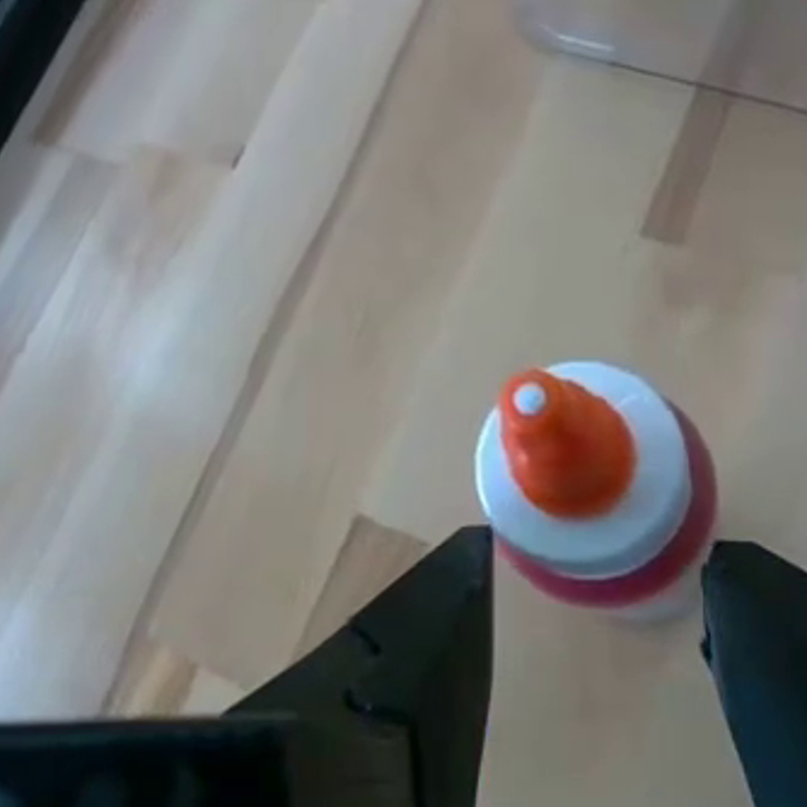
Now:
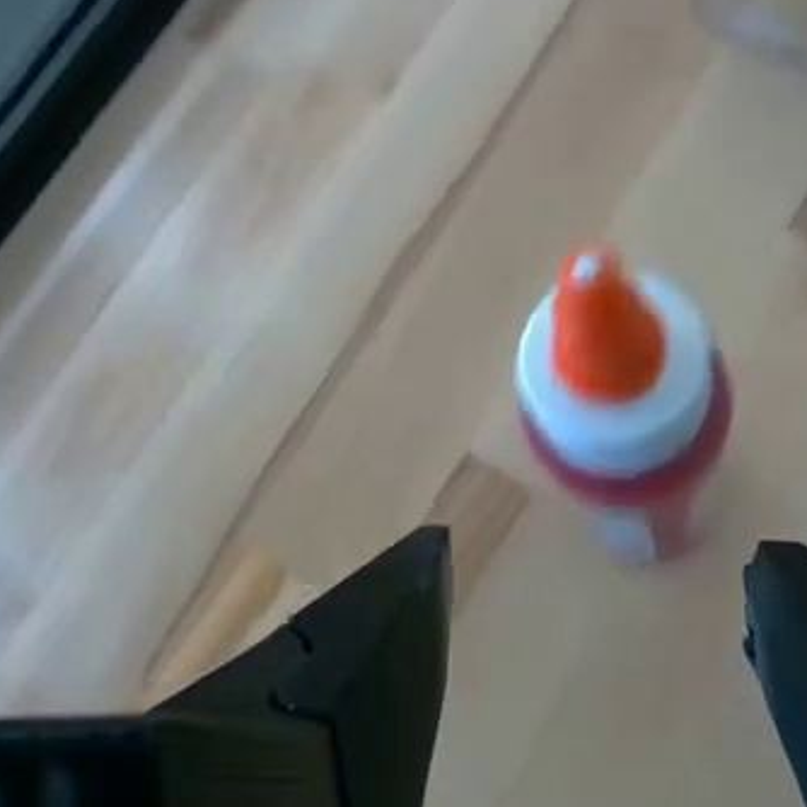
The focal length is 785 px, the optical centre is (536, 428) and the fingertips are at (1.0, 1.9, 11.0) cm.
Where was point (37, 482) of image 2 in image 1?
out of view
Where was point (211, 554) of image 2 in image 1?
[120, 654]
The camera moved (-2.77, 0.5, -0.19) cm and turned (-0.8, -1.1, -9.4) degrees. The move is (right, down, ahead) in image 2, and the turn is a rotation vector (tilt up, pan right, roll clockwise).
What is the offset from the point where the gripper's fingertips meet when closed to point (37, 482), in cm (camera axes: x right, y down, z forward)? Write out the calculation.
Match in image 1: out of view, so can't triangulate
Estimated depth ≈ 23.7 cm
Right of the camera = (x - centre x) × depth / focal length = (37 - 536) × 23.7 / 785 = -15.1 cm
Down from the camera = (y - centre y) × depth / focal length = (482 - 428) × 23.7 / 785 = 1.6 cm
Offset = (right, down, depth) - fingertips = (-15.1, 1.6, 23.7) - (1.0, 1.9, 11.0) = (-16.1, -0.3, 12.7) cm
Between the fingers? no
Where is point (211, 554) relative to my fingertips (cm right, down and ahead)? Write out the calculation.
Match in image 1: (120, 654)
Lens distortion: small
Corrected for the turn = (120, 654) rotated by (0.8, 1.1, 9.4) degrees = (111, 571)
Disparity in x = 111 - 211 = -100 px
Pixels from centre = 111 - 536 = -425 px
Depth = (focal length × move right - pixels from centre × move ahead) / disparity = (785 × (-2.77) - (-425) × (-0.19)) / (-100) = (-2174.45 - 80.75) / (-100) = -2255.2 / (-100) = 22.6 cm
Right of the camera = (x - centre x) × depth / focal length = (211 - 536) × 22.6 / 785 = -9.4 cm
Down from the camera = (y - centre y) × depth / focal length = (554 - 428) × 22.6 / 785 = 3.6 cm
Offset = (right, down, depth) - fingertips = (-9.4, 3.6, 22.6) - (1.0, 1.9, 11.0) = (-10.4, 1.7, 11.6) cm
Between the fingers? no
